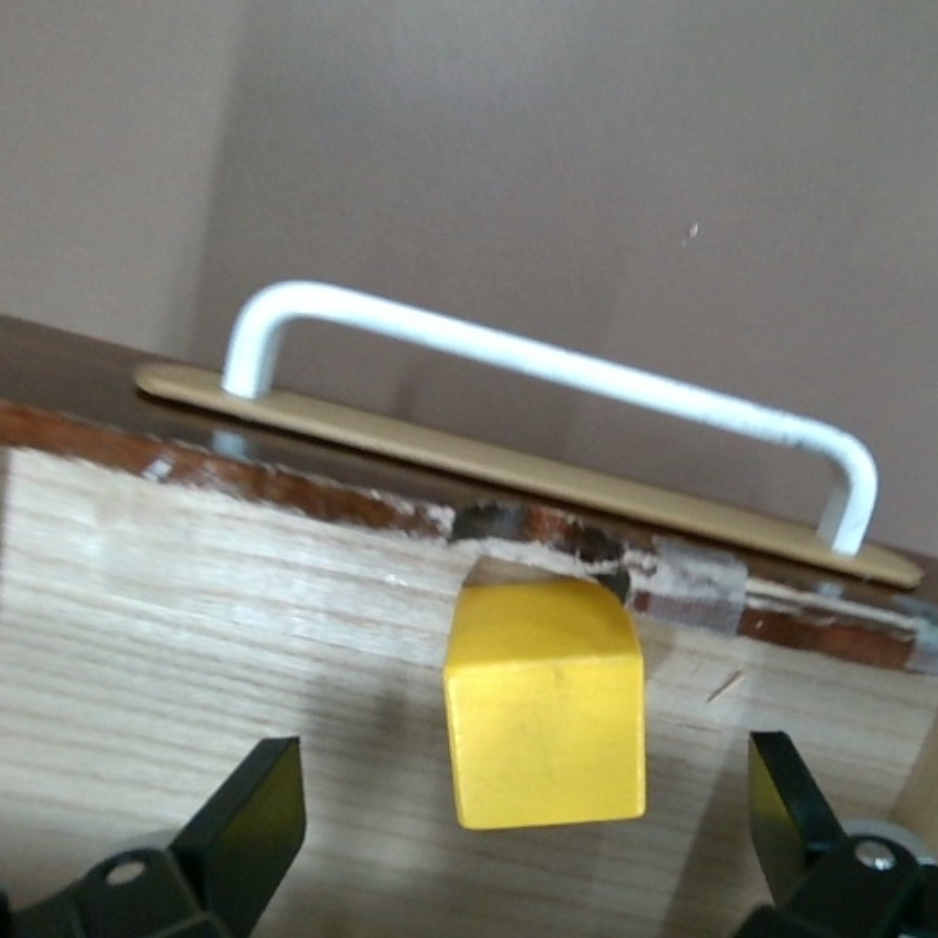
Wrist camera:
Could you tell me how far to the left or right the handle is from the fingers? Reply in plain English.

Roughly 56 mm to the left for the handle.

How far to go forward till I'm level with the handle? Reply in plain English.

24 mm or so.

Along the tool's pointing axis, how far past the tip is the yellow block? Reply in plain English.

22 mm from the fingertips.

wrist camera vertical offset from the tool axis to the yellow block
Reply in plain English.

Go 13 mm up.

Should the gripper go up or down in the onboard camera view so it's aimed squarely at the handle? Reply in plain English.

Go up to aim at the handle.

